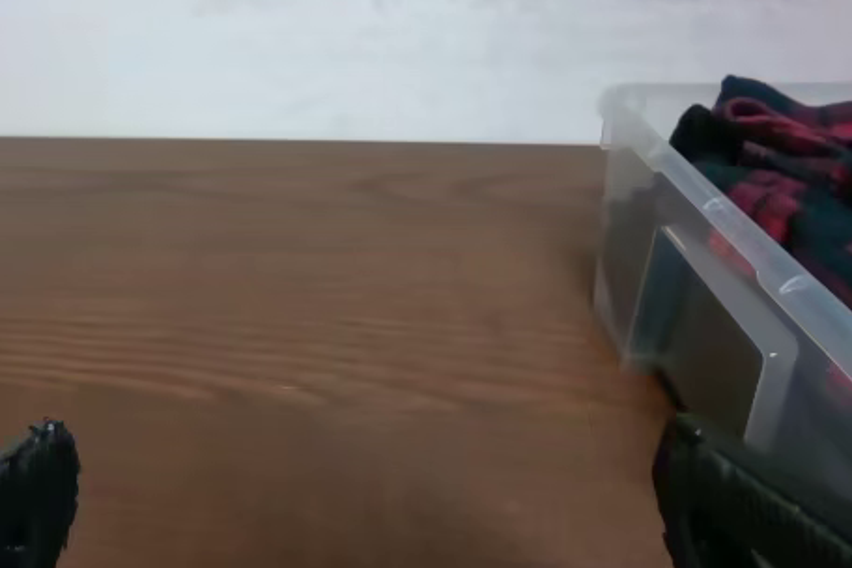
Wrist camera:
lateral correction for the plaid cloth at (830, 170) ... 20.2 centimetres to the right
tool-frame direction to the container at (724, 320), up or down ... down
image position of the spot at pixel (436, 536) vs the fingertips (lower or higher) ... lower
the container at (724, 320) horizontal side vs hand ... right
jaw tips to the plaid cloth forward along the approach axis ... 16.9 centimetres
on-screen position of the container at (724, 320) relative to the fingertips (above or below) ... above
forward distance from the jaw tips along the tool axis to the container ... 13.4 centimetres
